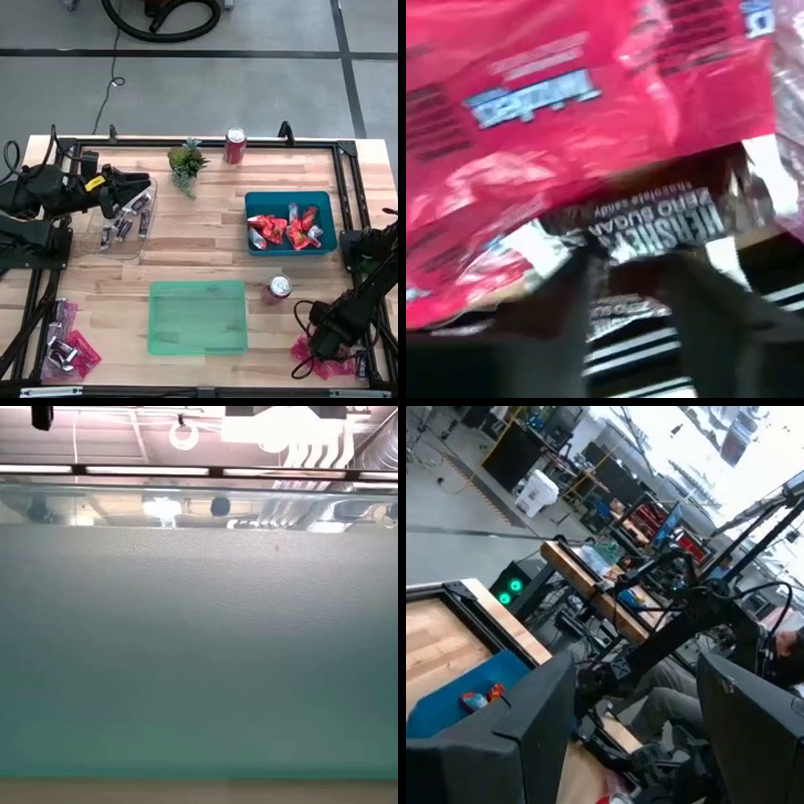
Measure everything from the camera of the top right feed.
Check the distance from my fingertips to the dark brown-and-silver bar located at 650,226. approximately 1.8 centimeters
